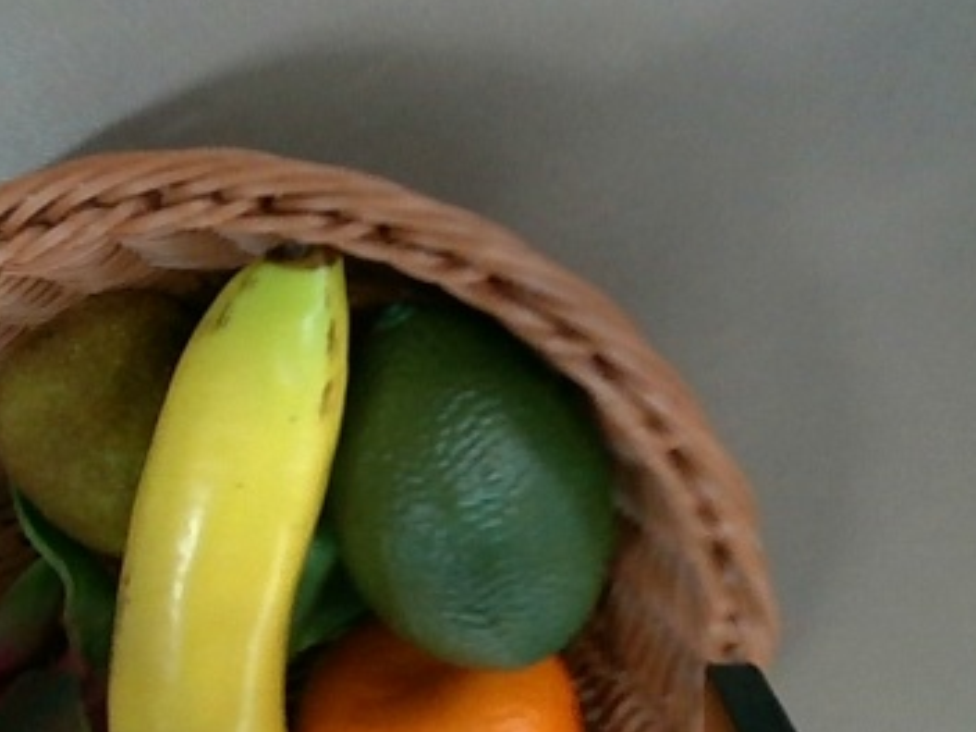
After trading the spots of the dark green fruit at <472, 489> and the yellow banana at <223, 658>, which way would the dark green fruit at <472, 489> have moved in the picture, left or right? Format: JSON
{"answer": "left"}
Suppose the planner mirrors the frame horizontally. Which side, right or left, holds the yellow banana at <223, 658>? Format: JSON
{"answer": "right"}
